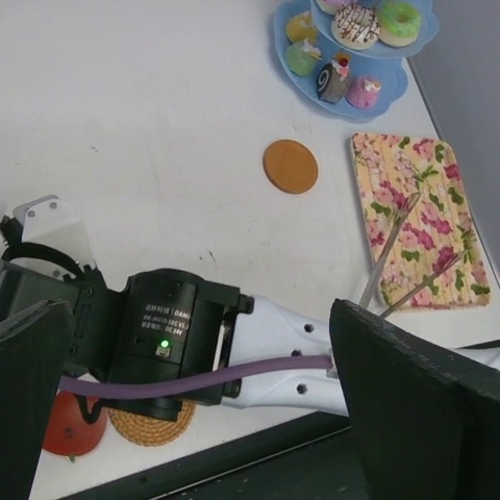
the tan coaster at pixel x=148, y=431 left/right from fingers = Left: 6.1cm
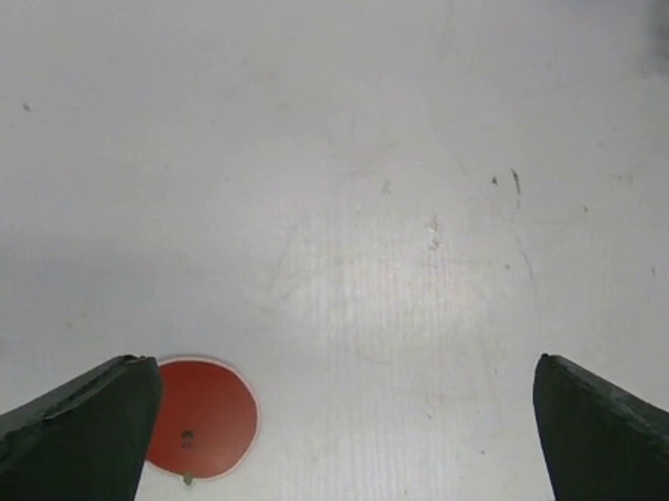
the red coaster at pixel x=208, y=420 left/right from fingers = Left: 9.0cm
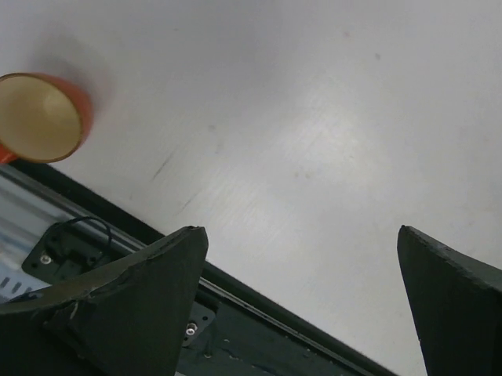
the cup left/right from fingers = Left: 19.8cm
